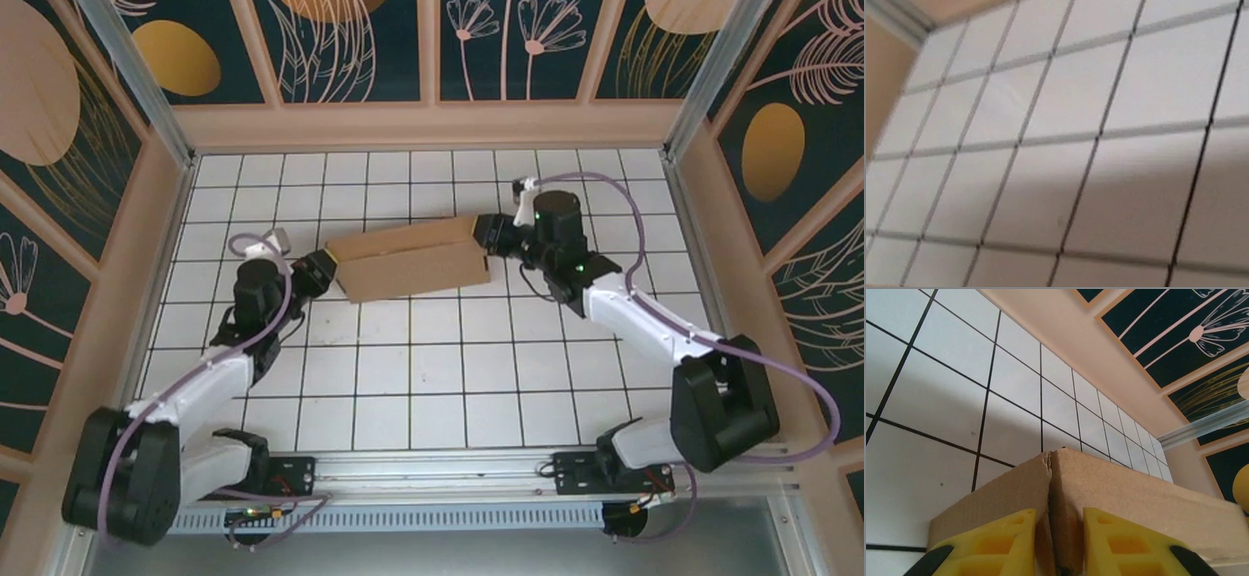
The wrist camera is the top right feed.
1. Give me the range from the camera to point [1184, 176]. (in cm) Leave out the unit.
34.6
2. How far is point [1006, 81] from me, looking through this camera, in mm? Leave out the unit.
574
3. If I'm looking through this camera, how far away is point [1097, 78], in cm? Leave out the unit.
46.7
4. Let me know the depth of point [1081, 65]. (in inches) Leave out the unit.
19.4
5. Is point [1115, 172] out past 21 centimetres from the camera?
yes
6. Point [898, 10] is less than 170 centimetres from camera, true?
yes
